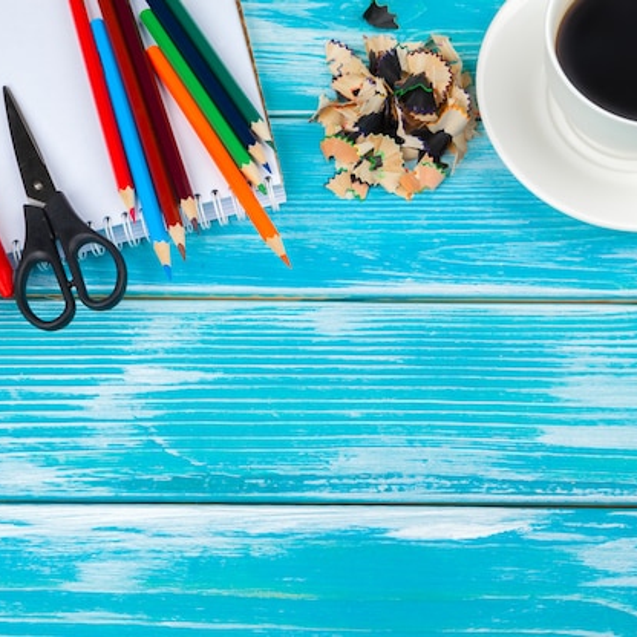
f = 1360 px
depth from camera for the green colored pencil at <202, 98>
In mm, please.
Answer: approx. 656mm
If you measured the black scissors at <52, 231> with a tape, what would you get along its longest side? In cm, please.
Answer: approx. 11cm
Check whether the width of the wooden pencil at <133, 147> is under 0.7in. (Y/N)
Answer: Y
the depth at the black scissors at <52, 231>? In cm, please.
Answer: approx. 66cm
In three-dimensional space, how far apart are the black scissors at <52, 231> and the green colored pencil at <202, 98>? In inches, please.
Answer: approx. 4in
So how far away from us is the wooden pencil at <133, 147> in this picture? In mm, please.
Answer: approx. 653mm
